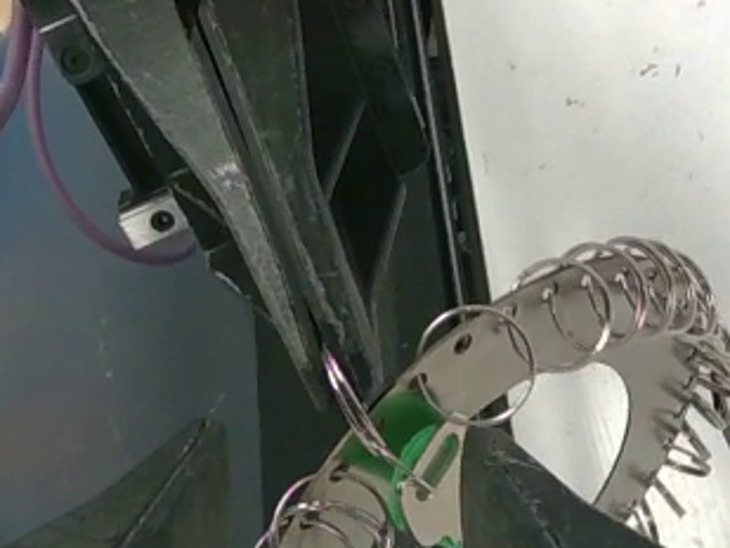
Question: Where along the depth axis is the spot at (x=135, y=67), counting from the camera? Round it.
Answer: 0.18 meters

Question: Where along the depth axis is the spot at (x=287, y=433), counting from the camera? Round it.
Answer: 0.54 meters

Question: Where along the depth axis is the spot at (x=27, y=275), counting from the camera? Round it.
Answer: 0.76 meters

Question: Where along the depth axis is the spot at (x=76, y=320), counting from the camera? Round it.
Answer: 0.70 meters

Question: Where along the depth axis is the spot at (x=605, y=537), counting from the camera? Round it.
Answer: 0.10 meters

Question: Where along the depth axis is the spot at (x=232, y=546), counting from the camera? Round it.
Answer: 0.53 meters

